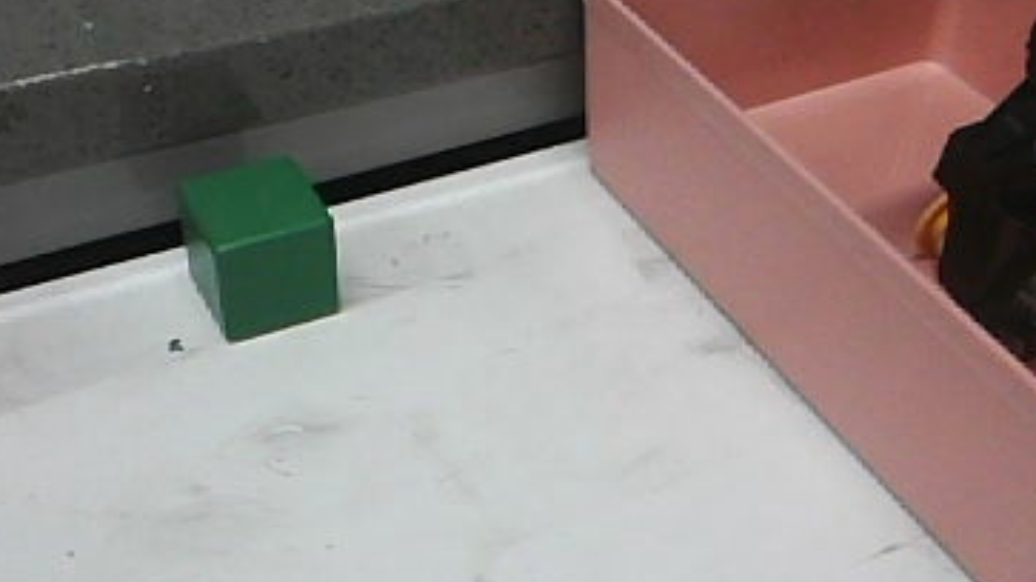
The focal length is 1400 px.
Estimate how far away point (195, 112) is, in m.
0.562
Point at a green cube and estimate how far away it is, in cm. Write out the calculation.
Location: (255, 218)
Endpoints: (241, 168), (281, 326)
Apparent size = √((281 - 241)² + (326 - 168)²) = 163 px
Actual size ≈ 6.4 cm
Depth = focal length · actual size / apparent size = 1400 · 6.4 / 163 = 55.0 cm
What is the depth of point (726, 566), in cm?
49.7
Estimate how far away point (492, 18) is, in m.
0.603
